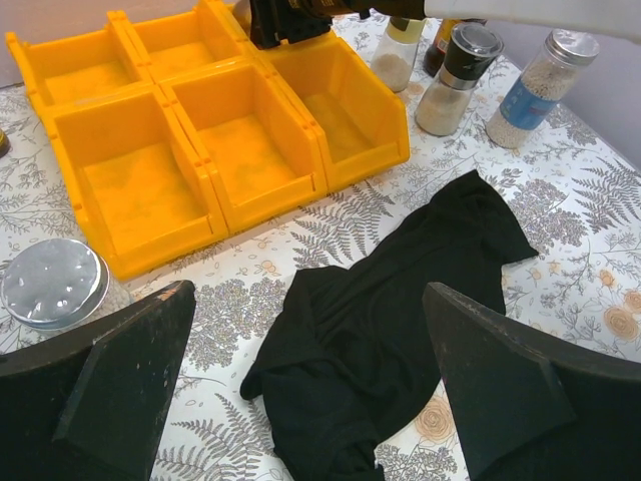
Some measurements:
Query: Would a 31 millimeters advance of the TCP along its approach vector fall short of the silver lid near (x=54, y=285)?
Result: Yep
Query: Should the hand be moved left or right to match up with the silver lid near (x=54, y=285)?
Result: Left!
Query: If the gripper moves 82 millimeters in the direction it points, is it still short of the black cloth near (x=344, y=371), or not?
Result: Nope
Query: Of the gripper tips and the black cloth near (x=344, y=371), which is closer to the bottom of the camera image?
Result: The black cloth near (x=344, y=371) is nearer the bottom of the camera image than the gripper tips.
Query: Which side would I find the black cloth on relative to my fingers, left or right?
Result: Looks like right.
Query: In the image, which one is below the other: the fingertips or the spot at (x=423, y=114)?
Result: The fingertips appear below the spot at (x=423, y=114) in the image.
